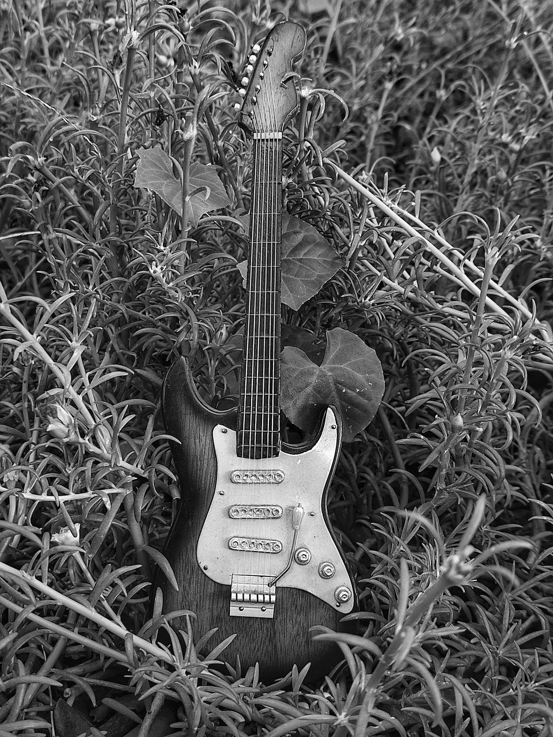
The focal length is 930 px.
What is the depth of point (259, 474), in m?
0.339
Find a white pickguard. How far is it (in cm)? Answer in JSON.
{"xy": [274, 529], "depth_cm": 33.7}
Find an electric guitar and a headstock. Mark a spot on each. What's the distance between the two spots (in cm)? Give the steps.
Electric guitar: at (244, 455), depth ≈ 34.0 cm
Headstock: at (271, 79), depth ≈ 36.9 cm
Gap across the image ≈ 14.7 cm
Depth gap = 36.9 − 34.0 = 2.9 cm
Total distance = √(gap across the image² + depth gap²) = √(14.7² + 2.9²) = 15.0 cm
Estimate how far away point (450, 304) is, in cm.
38.8
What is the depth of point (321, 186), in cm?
39.3
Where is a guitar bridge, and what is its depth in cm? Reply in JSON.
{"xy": [252, 596], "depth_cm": 33.1}
